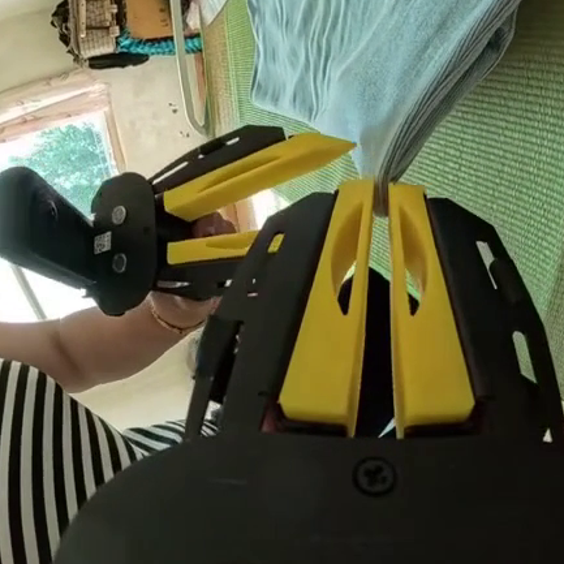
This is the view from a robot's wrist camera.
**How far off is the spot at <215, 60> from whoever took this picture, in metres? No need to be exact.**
About 1.16 m from the camera.

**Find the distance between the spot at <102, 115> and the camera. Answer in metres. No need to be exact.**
I'd estimate 3.31 m.

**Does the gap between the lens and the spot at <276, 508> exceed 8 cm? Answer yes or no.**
No.

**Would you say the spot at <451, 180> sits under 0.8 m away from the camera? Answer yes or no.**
Yes.

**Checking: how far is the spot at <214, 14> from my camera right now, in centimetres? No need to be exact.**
Approximately 102 cm.

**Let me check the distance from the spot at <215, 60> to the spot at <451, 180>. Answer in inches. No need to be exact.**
approx 44 in

